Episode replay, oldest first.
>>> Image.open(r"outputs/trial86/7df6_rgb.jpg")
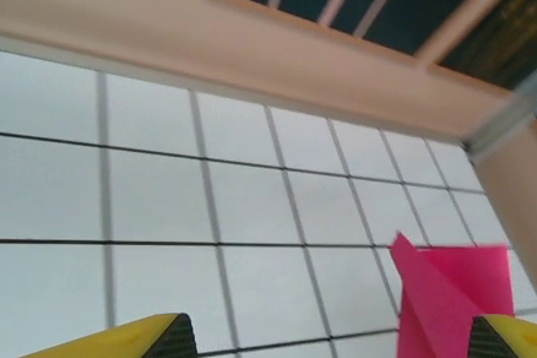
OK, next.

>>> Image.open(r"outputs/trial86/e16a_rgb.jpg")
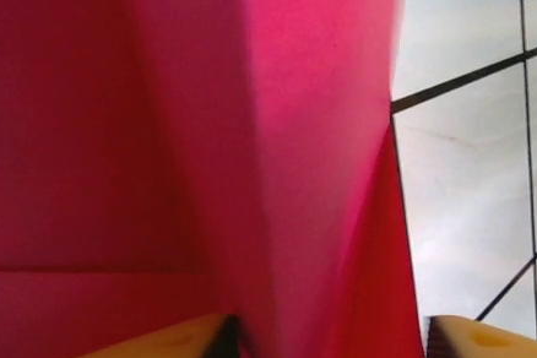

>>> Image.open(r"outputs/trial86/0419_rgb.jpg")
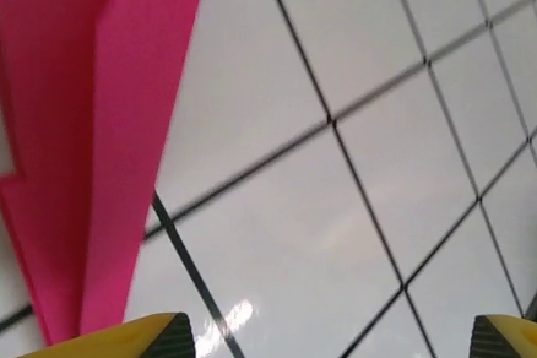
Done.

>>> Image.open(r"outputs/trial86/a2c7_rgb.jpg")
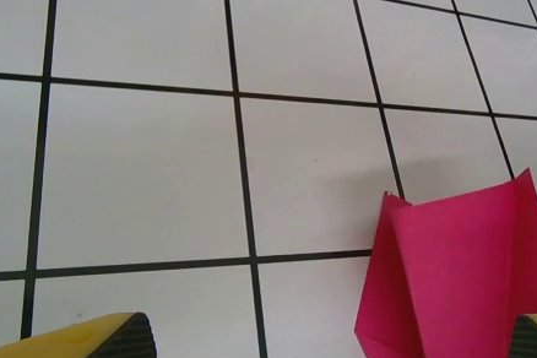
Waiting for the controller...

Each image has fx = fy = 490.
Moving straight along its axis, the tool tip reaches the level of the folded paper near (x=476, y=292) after 11.6cm.
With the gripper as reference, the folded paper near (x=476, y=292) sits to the right.
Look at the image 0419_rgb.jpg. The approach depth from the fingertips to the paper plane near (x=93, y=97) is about 8.1cm.
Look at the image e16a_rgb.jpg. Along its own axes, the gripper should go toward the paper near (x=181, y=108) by 3.0cm left and 3.9cm up.
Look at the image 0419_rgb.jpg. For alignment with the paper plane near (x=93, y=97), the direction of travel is left.
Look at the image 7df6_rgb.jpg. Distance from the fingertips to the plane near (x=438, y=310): 21.9cm.
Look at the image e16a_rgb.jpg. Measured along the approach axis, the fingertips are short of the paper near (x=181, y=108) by 2.2cm.
